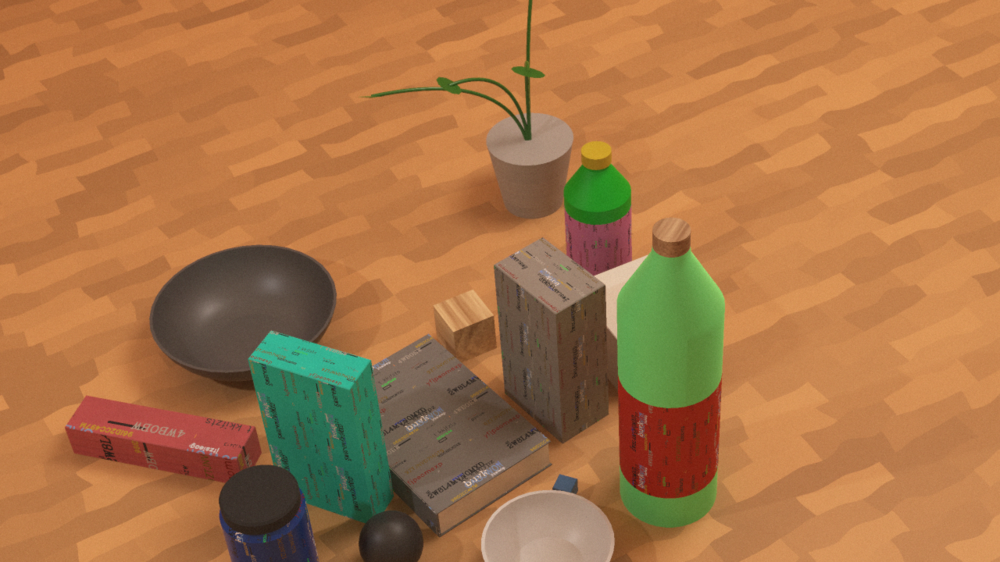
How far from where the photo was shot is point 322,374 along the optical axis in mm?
1311

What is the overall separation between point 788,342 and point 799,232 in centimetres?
17.2

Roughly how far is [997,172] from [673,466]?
0.632 metres

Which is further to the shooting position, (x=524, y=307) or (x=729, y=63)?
(x=729, y=63)

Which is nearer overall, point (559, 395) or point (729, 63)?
point (559, 395)

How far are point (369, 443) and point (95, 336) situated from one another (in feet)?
1.369

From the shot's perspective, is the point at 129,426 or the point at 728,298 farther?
the point at 728,298

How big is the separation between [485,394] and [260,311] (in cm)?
29.1

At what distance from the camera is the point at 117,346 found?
161.5 cm

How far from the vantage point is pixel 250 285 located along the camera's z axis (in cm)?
164.7

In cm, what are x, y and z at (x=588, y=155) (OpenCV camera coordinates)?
(8.7, -12.3, 153.2)

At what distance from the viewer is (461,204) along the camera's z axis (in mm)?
1755

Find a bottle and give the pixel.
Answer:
(669, 382)

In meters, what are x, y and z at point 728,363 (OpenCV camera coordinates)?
(0.226, 0.081, 1.542)

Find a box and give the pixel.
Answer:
(162, 439)

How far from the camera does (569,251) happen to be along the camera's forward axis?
160.8 cm

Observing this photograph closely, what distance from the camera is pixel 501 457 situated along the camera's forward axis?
1425 mm

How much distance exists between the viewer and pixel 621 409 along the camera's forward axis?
4.384 feet

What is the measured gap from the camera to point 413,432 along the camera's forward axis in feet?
4.774
